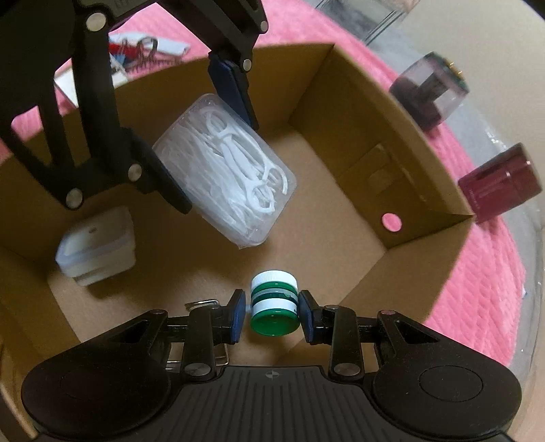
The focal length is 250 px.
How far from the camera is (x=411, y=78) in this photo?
14.38 inches

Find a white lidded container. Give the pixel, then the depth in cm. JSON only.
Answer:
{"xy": [97, 245], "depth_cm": 14.6}

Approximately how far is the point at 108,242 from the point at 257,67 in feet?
0.56

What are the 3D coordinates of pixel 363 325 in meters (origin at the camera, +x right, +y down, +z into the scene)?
(0.036, 0.035, 0.091)

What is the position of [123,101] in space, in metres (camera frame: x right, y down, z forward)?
(-0.088, -0.079, 0.117)

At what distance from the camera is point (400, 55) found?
0.60 m

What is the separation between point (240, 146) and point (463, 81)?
46.3cm

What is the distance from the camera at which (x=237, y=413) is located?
4.0cm

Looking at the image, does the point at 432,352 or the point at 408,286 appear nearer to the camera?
the point at 432,352

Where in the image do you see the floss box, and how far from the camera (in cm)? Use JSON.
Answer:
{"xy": [228, 170], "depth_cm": 13.4}

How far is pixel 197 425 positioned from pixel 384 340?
0.212 feet

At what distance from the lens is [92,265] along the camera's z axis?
0.472 feet

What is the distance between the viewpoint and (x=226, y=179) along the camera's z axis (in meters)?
0.13

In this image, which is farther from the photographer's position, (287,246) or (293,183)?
(287,246)

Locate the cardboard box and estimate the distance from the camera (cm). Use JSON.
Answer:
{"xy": [409, 163], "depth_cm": 20.0}

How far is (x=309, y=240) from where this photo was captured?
0.26 meters

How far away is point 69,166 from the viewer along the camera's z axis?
0.203 ft

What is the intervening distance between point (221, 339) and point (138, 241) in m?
0.15

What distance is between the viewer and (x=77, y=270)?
13.8cm

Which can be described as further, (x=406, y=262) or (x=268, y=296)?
(x=406, y=262)
